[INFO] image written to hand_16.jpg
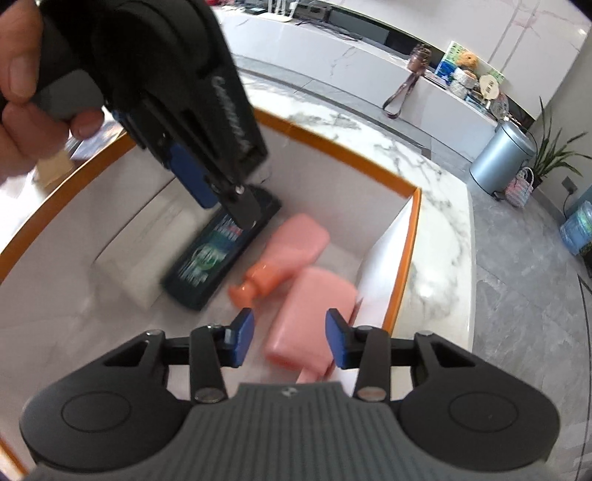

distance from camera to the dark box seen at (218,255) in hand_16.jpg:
23 centimetres.
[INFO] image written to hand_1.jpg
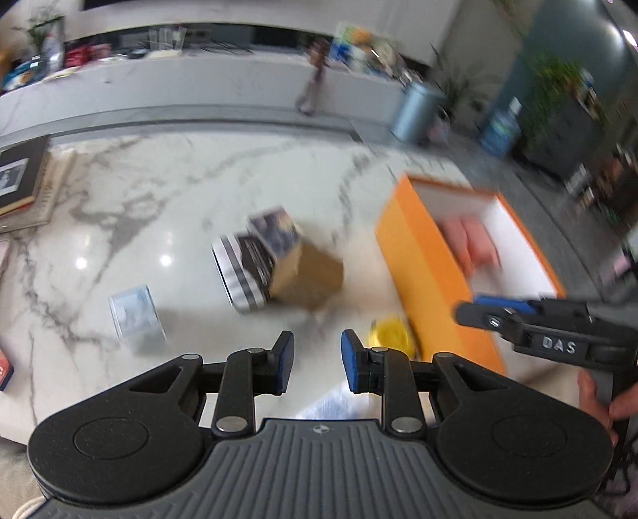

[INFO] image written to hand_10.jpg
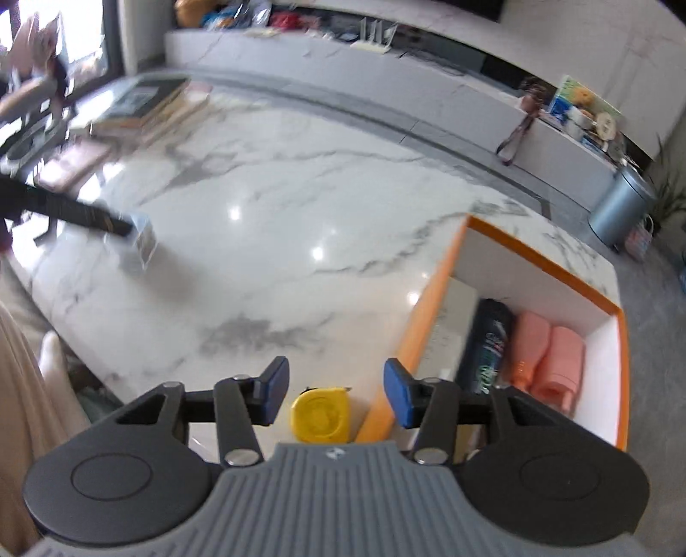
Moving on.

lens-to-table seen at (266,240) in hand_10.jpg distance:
39 centimetres.
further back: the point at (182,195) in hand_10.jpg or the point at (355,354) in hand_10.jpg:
The point at (182,195) in hand_10.jpg.
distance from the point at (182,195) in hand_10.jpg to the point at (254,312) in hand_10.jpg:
23 centimetres.
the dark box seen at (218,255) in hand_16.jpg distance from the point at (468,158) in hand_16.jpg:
172 centimetres.
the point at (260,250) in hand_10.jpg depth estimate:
38 centimetres.
